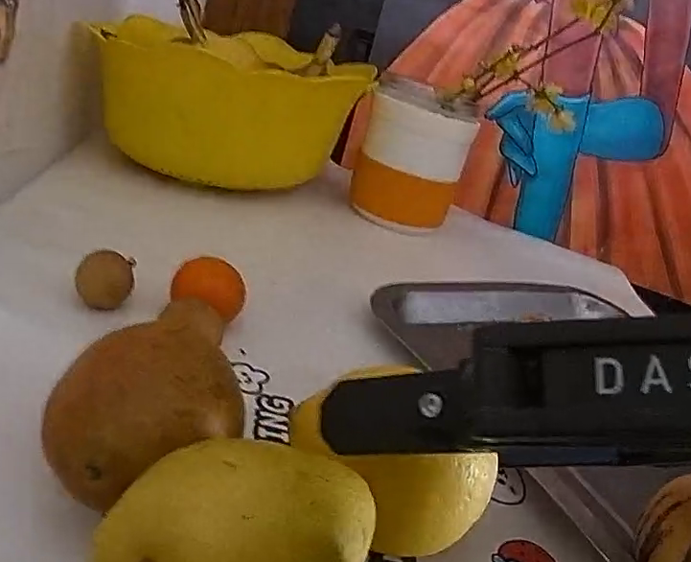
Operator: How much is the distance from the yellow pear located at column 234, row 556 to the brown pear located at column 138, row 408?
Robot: 5.4cm
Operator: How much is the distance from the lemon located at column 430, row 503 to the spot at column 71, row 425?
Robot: 9.9cm
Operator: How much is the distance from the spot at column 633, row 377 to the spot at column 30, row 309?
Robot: 24.1cm
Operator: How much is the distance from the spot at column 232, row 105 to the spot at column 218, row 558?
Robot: 34.7cm
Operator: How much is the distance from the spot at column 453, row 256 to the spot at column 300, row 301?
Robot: 18.5cm
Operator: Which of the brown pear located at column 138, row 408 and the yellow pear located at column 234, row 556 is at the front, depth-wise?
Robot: the yellow pear
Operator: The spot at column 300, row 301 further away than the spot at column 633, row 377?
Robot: yes
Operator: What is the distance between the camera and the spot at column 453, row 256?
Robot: 51.4cm
